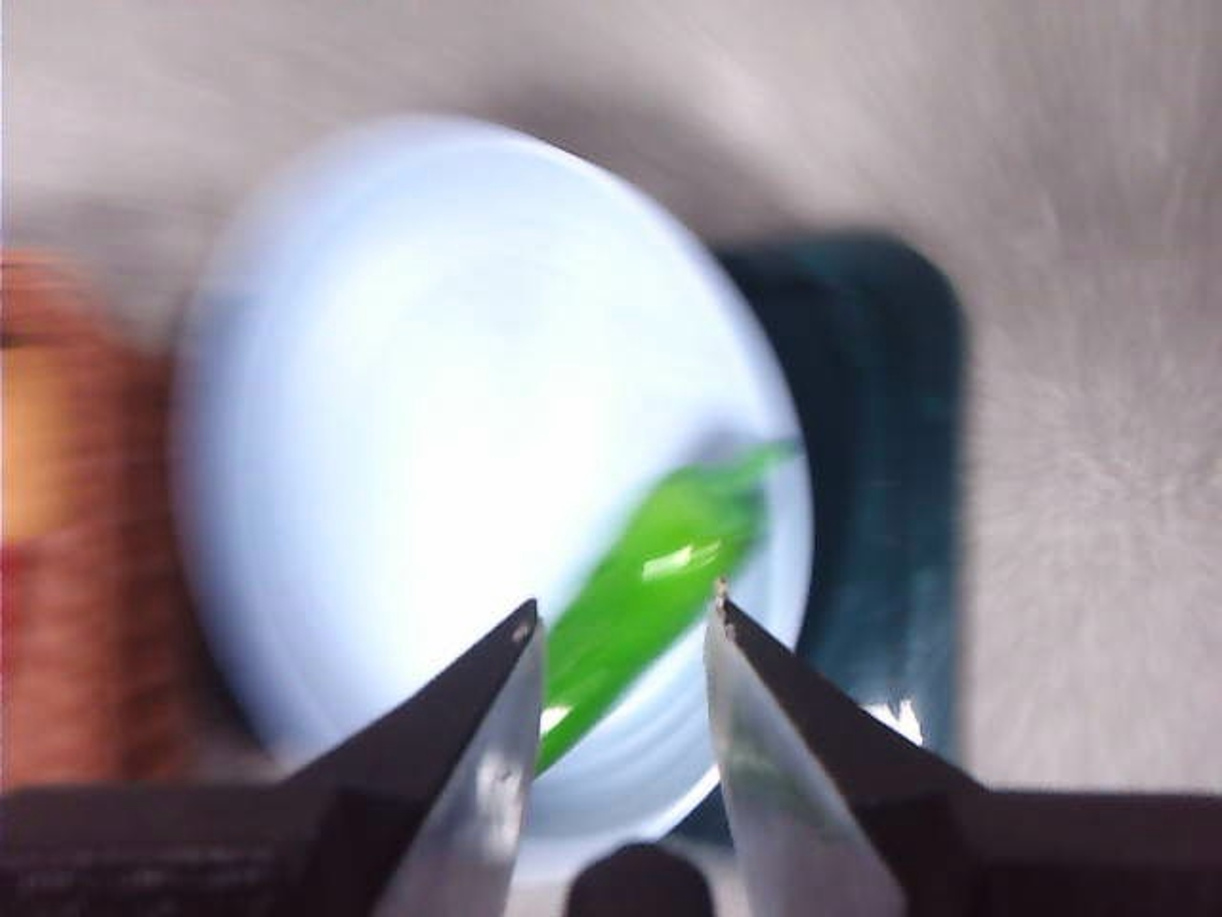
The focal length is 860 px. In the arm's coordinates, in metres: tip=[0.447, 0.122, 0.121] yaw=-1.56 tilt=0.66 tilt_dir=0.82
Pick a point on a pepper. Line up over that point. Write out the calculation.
Pepper: pixel (659, 585)
Where the gripper would land: (832, 600)
Error right in the image: about -0.032 m
Error up in the image: about 0.004 m
Image right, in the arm's axes = (cos(yaw), sin(yaw)) = (cos(-1.56), sin(-1.56)) = (0.011, -1.000)
Image up, in the arm's axes = (-sin(yaw), cos(yaw)) = (1.000, 0.011)
Move = error right * image right + error up * image up = -0.032 * (0.011, -1.000) + 0.004 * (1.000, 0.011) = (0.004, 0.032) m
New position = tip + move = (0.447, 0.122) + (0.004, 0.032) = (0.451, 0.154) m
Distance to move = sqrt(0.004^2 + 0.032^2) = 0.032 m
Already lined up (within 0.02 m)? 0.032 >= 0.02, so no
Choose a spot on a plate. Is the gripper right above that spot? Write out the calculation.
Plate: pixel (421, 419)
Where the gripper would land: (832, 600)
Error right in the image: about -0.126 m
Error up in the image: about 0.049 m
Image right, in the arm's axes = (cos(yaw), sin(yaw)) = (cos(-1.56), sin(-1.56)) = (0.011, -1.000)
Image up, in the arm's axes = (-sin(yaw), cos(yaw)) = (1.000, 0.011)
Move = error right * image right + error up * image up = -0.126 * (0.011, -1.000) + 0.049 * (1.000, 0.011) = (0.048, 0.127) m
New position = tip + move = (0.447, 0.122) + (0.048, 0.127) = (0.495, 0.249) m
Distance to move = sqrt(0.048^2 + 0.127^2) = 0.136 m
Lined up (within 0.02 m)? 0.136 >= 0.02, so no
